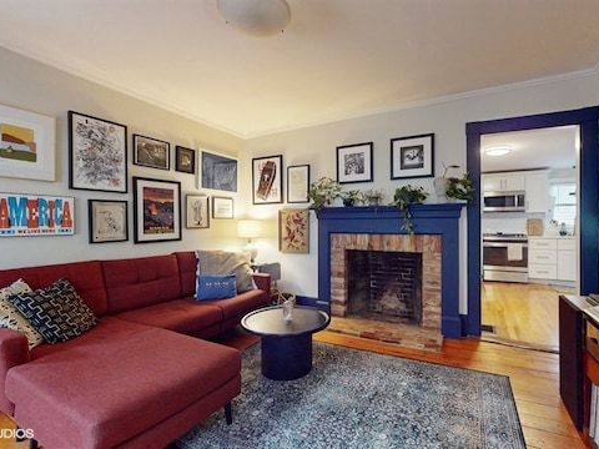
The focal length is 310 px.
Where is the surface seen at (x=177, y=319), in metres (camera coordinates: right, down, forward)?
(-0.96, 0.77, 2.58)

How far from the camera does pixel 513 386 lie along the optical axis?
2089 mm

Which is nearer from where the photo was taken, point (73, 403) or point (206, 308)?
point (73, 403)

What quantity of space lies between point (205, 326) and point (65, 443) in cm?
144

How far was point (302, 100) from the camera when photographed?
3362 millimetres

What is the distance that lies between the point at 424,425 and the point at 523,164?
18.8ft

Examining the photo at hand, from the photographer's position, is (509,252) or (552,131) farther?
(509,252)

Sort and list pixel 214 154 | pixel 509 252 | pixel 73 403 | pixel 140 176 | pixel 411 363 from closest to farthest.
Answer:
1. pixel 73 403
2. pixel 411 363
3. pixel 140 176
4. pixel 214 154
5. pixel 509 252

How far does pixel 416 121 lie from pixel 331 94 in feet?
3.28

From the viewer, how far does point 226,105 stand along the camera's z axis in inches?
140

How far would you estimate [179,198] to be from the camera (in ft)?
12.1

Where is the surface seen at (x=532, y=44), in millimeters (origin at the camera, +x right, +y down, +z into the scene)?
(1765, -1364, 2186)

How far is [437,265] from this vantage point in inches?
124

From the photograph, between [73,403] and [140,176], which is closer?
[73,403]

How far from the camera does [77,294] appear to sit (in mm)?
2518

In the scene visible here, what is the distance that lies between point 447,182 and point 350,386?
212cm

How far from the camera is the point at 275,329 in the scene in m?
2.26

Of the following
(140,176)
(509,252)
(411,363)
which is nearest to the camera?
(411,363)

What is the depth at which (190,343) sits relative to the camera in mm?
1938

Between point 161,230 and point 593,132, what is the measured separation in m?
4.26

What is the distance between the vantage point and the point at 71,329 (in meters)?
2.20

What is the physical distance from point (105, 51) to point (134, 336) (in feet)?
7.06

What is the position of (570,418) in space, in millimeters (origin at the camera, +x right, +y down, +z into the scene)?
(1618, 1154, 1699)
